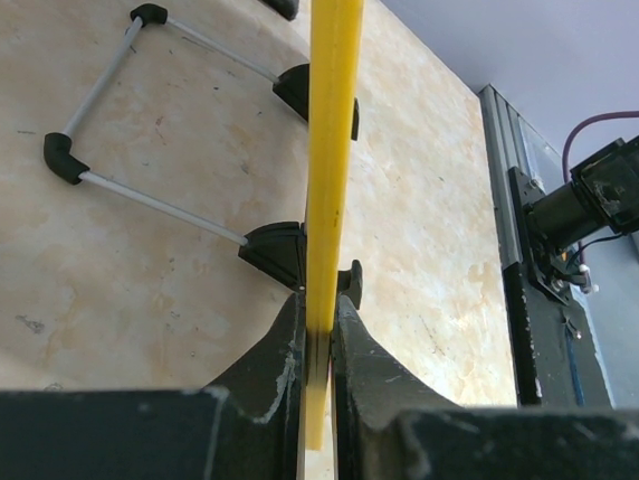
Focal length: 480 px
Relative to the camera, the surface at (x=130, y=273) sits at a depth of 8 in.
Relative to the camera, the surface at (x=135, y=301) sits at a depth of 8 in.
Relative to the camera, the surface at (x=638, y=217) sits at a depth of 18 in.
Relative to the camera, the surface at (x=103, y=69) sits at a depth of 10 in.
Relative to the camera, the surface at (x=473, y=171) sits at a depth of 21 in.
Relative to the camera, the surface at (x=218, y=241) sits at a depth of 10 in.
